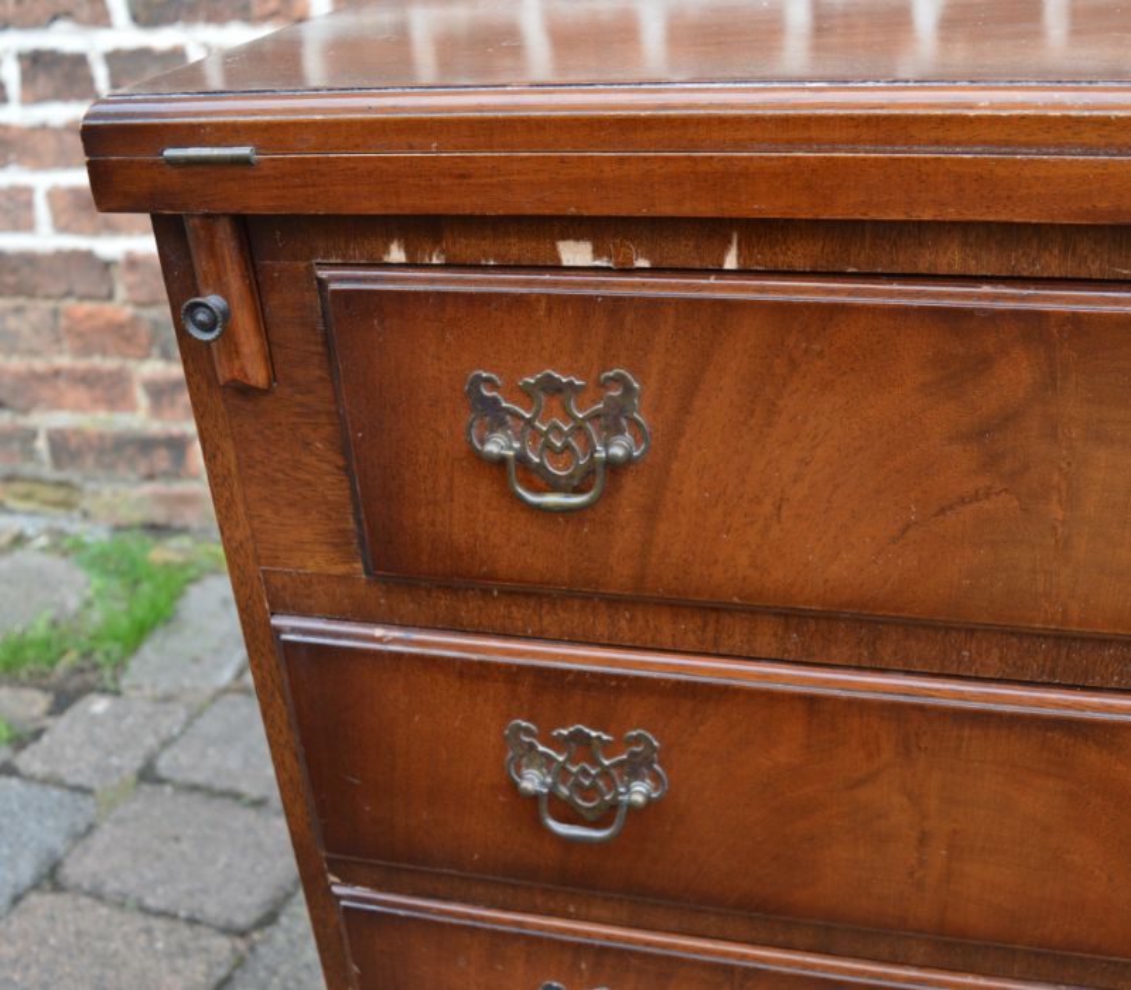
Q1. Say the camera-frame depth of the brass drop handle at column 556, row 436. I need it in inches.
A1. Approximately 32.2 inches.

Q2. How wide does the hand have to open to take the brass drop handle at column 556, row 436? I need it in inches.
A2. Approximately 3.2 inches.

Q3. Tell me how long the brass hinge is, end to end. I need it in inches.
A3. Approximately 1.6 inches.

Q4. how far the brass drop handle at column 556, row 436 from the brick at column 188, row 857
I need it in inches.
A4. Approximately 29.2 inches.

